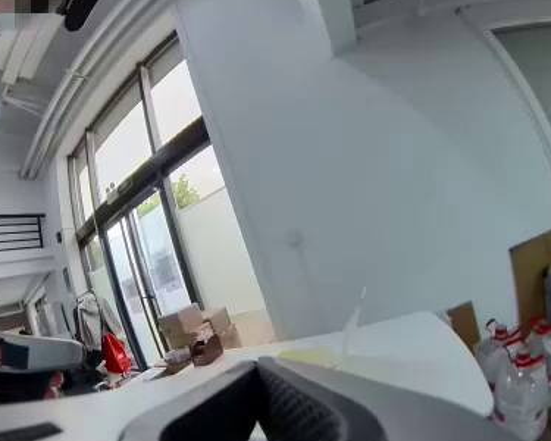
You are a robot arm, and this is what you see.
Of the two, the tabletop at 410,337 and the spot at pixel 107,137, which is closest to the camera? tabletop at 410,337
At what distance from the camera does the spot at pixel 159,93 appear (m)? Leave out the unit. 2.69
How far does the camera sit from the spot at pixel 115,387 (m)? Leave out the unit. 2.00
